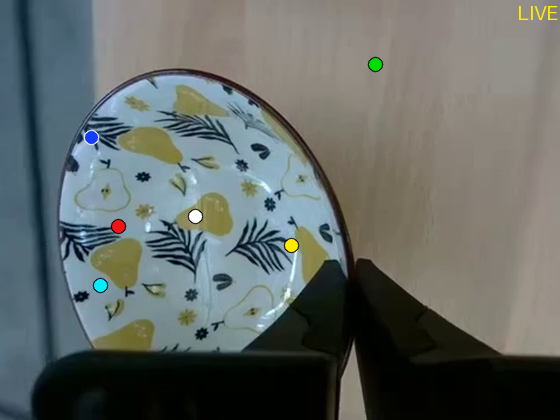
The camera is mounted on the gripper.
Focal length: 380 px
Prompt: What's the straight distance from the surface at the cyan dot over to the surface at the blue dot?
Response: 6.1 cm

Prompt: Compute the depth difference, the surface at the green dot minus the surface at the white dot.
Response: 11.0 cm

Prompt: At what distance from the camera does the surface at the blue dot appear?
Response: 15.2 cm

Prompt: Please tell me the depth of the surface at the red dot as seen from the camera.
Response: 16.6 cm

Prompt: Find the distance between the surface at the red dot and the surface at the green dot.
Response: 21.5 cm

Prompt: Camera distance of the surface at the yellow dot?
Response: 14.9 cm

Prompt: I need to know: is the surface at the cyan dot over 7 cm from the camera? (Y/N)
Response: Y

